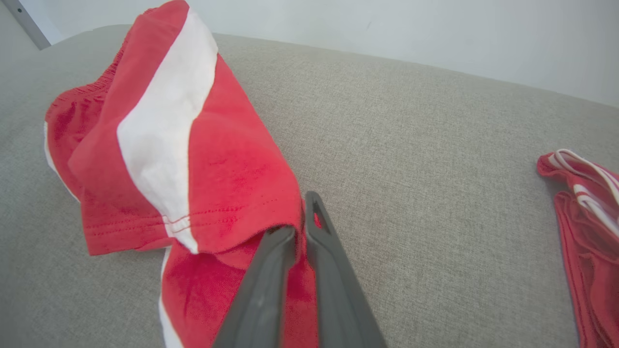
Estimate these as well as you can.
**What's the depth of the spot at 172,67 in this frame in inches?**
6.2 in.

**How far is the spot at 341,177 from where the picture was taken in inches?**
7.2 in.

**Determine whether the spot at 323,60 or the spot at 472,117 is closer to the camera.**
The spot at 472,117.

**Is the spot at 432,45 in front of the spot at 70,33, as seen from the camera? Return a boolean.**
True

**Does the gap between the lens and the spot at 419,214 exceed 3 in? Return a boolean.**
True

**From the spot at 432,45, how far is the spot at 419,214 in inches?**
15.4 in.

